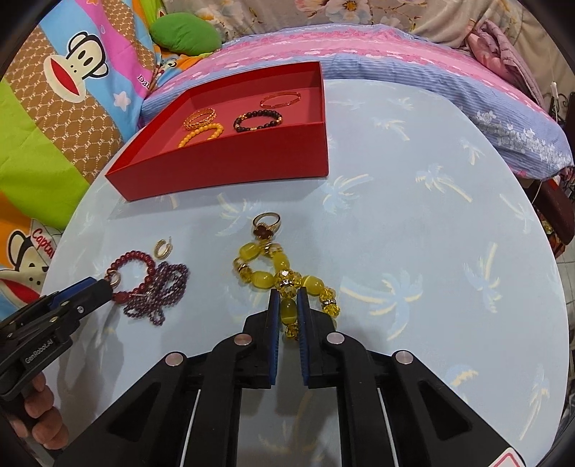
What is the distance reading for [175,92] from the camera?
38.7 centimetres

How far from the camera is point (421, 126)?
0.20 metres

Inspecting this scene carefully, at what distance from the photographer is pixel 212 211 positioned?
0.595 feet

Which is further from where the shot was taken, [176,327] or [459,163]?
[459,163]

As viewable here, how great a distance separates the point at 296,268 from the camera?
0.461 feet

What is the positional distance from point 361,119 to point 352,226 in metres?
0.16

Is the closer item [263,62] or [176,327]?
[176,327]

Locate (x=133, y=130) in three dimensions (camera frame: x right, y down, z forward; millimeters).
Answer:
(-386, -278, 405)

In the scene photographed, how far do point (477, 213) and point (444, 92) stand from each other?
35.5 centimetres

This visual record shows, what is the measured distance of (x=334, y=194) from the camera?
0.549ft

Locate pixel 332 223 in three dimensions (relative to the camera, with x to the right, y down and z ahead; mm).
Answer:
(31, -13, 154)

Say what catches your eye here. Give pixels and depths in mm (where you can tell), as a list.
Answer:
- gold ring (266, 223)
- yellow bracelet (284, 280)
- tray (230, 169): 176 mm

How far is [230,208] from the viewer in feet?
0.59

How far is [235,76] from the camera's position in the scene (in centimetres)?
29.0

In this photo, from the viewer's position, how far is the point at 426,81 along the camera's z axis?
28.7cm

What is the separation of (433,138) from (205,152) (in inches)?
9.18

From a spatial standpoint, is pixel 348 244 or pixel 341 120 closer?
pixel 348 244
